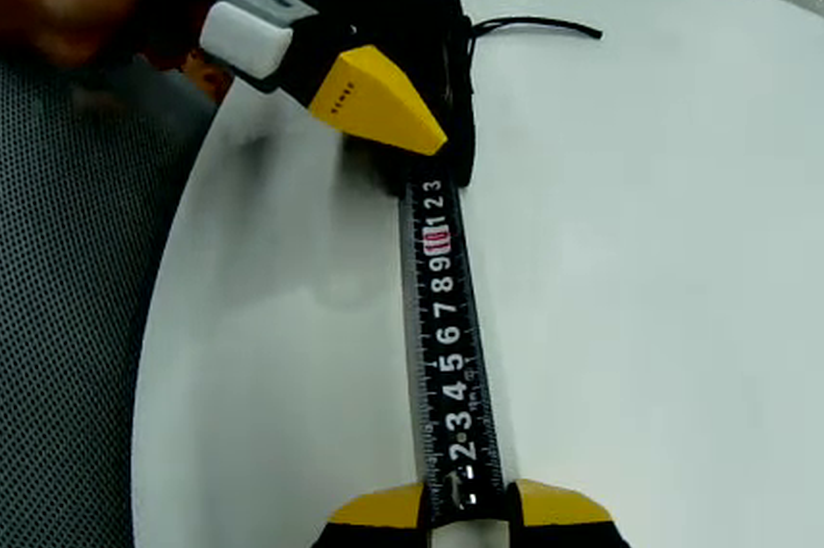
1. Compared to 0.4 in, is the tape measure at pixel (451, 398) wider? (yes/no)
Yes
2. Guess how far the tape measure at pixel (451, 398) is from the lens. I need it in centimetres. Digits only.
12.5
